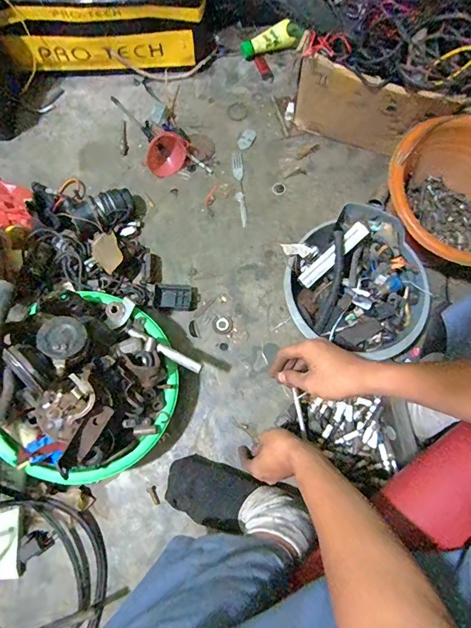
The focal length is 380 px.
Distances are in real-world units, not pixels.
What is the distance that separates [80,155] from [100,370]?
483mm

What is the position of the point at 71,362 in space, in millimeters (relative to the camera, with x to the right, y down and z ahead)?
(-209, 62, 485)

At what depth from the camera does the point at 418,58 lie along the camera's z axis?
560 mm

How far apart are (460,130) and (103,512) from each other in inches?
34.34

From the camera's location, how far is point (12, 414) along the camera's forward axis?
1.571ft

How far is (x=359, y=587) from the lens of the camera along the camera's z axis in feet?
1.067

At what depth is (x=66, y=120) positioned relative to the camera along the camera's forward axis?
2.540 feet

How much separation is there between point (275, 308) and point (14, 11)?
2.343 ft

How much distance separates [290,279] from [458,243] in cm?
31.3

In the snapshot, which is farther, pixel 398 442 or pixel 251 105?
pixel 251 105

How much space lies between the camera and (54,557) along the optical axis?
1.987 ft

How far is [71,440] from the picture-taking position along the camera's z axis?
497mm

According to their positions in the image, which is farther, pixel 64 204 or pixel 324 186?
pixel 324 186

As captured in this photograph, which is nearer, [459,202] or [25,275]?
[25,275]

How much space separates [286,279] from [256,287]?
107 mm

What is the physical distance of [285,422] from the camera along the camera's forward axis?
2.182 ft

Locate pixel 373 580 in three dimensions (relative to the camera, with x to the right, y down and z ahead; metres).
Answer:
(0.118, 0.228, 0.325)

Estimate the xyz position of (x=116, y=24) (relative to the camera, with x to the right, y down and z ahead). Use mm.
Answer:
(-227, -554, 727)

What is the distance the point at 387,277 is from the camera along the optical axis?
0.606 metres

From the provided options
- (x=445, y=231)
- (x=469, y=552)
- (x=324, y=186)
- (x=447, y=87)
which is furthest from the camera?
(x=324, y=186)

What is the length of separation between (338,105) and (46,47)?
0.587 m

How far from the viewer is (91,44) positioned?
30.03 inches

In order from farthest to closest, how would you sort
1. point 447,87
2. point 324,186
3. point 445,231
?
1. point 324,186
2. point 445,231
3. point 447,87
